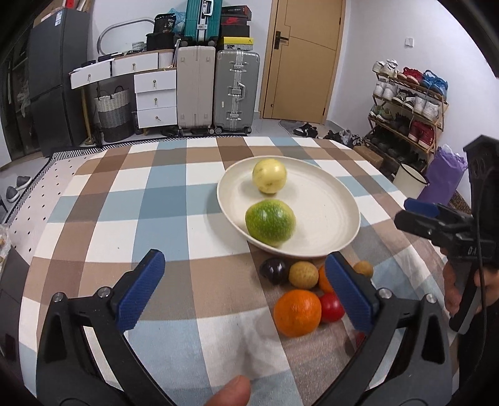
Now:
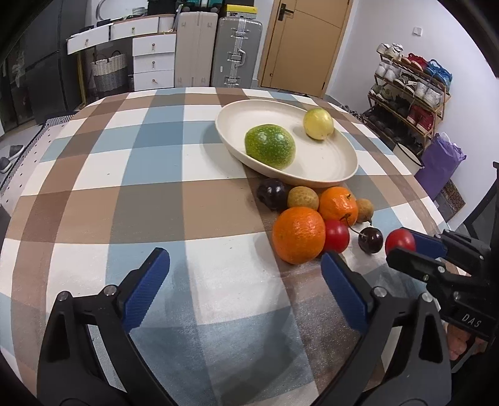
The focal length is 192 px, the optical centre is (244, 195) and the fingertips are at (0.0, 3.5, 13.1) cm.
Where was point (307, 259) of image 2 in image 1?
[304, 334]
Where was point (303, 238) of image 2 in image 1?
[300, 322]
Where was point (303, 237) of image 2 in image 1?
[299, 322]
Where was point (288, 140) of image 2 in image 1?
[288, 217]
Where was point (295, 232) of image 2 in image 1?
[293, 317]
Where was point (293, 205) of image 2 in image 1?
[293, 283]
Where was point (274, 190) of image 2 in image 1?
[276, 269]
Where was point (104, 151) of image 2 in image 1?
[111, 220]
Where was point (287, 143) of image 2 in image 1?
[286, 221]
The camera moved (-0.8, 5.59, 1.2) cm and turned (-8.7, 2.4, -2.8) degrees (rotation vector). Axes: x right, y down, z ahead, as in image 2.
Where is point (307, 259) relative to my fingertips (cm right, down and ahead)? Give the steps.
In image 1: (304, 334)
Lens distortion: too large to triangulate
Depth ≈ 14.3 cm
Right of the camera ≈ 5.1 cm
Down from the camera ≈ 5.1 cm
From the fingertips = (right, down, depth) - fingertips = (5.1, 5.1, 14.3) - (0.0, 3.5, 13.1) = (5.1, 1.6, 1.2) cm
If I closed now, would that point be between the fingertips? no
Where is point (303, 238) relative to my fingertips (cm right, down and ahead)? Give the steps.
In image 1: (300, 322)
Lens distortion: too large to triangulate
Depth ≈ 13.9 cm
Right of the camera ≈ 4.5 cm
Down from the camera ≈ 3.2 cm
From the fingertips = (right, down, depth) - fingertips = (4.5, 3.2, 13.9) - (0.0, 3.5, 13.1) = (4.5, -0.3, 0.8) cm
If I closed now, would that point be between the fingertips? maybe
